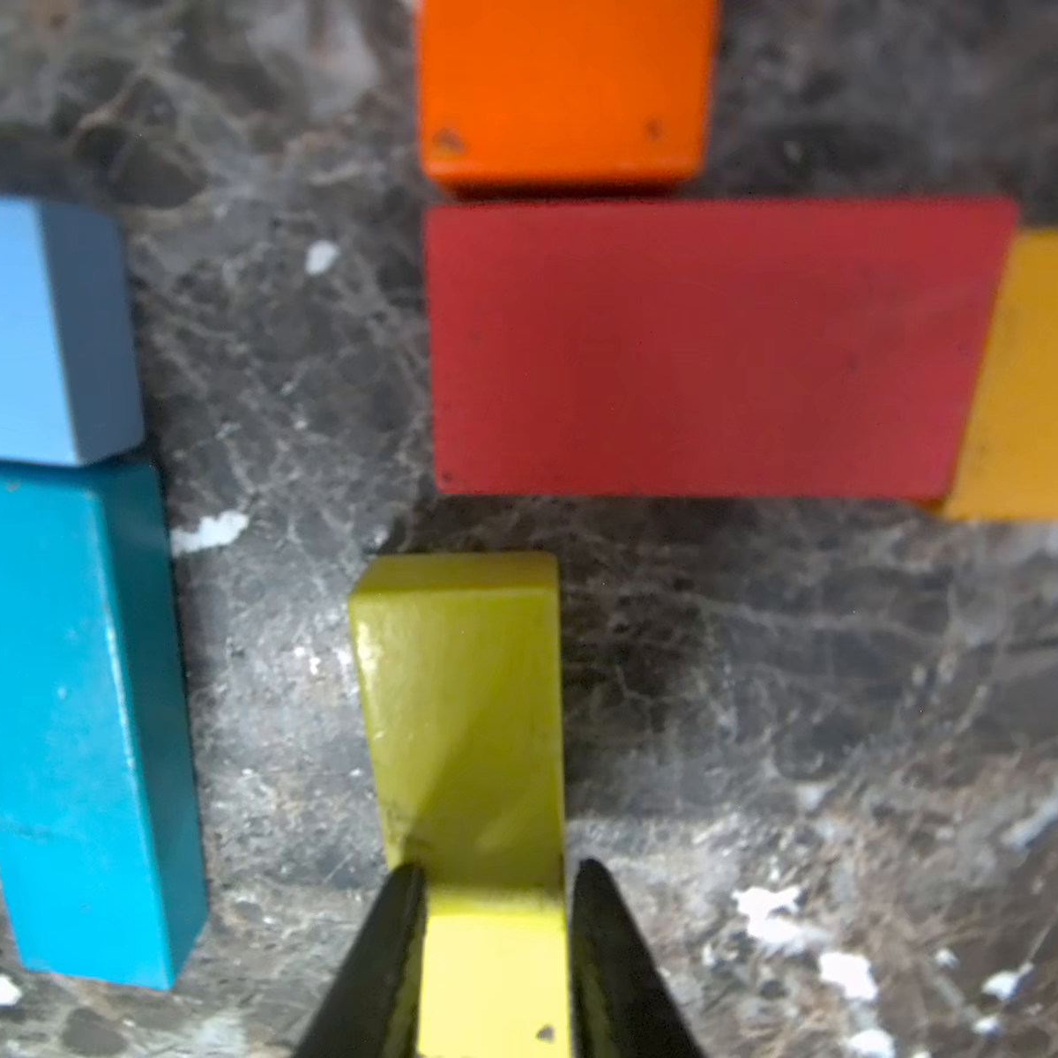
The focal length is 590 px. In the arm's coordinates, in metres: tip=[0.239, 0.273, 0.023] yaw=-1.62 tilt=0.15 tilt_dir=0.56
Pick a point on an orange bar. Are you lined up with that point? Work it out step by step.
Orange bar: pixel (563, 90)
Going straight down, the gripper lands at: (497, 878)
Error right in the picture ≈ 0.006 m
Error up in the picture ≈ 0.099 m
Picture right, in the arm's axes = (cos(yaw), sin(yaw)) = (cos(-1.62), sin(-1.62)) = (-0.049, -0.999)
Picture up, in the arm's axes = (-sin(yaw), cos(yaw)) = (0.999, -0.049)
Move = error right × picture right + error up × picture up = 0.006 × (-0.049, -0.999) + 0.099 × (0.999, -0.049) = (0.099, -0.011) m
Target = tip + move = (0.239, 0.273) + (0.099, -0.011) = (0.338, 0.262) m
Length of the move = √(0.099² + (-0.011)²) = 0.100 m
Lined up (within 0.02 m)? 0.100 ≥ 0.02, so no
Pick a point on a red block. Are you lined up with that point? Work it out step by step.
Red block: pixel (669, 346)
Going straight down, the gripper lands at: (497, 878)
Error right in the picture ≈ 0.019 m
Error up in the picture ≈ 0.076 m
Picture right, in the arm's axes = (cos(yaw), sin(yaw)) = (cos(-1.62), sin(-1.62)) = (-0.049, -0.999)
Picture up, in the arm's axes = (-sin(yaw), cos(yaw)) = (0.999, -0.049)
Move = error right × picture right + error up × picture up = 0.019 × (-0.049, -0.999) + 0.076 × (0.999, -0.049) = (0.075, -0.023) m
Target = tip + move = (0.239, 0.273) + (0.075, -0.023) = (0.314, 0.250) m
Length of the move = √(0.075² + (-0.023)²) = 0.078 m
Lined up (within 0.02 m)? 0.078 ≥ 0.02, so no
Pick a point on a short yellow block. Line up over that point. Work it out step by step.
Short yellow block: pixel (451, 619)
Going straight down, the gripper lands at: (497, 878)
Error right in the picture ≈ -0.006 m
Error up in the picture ≈ 0.045 m
Picture right, in the arm's axes = (cos(yaw), sin(yaw)) = (cos(-1.62), sin(-1.62)) = (-0.049, -0.999)
Picture up, in the arm's axes = (-sin(yaw), cos(yaw)) = (0.999, -0.049)
Move = error right × picture right + error up × picture up = -0.006 × (-0.049, -0.999) + 0.045 × (0.999, -0.049) = (0.045, 0.004) m
Target = tip + move = (0.239, 0.273) + (0.045, 0.004) = (0.284, 0.277) m
Length of the move = √(0.045² + 0.004²) = 0.045 m
Lined up before the move (within 0.02 m)? 0.045 ≥ 0.02, so no
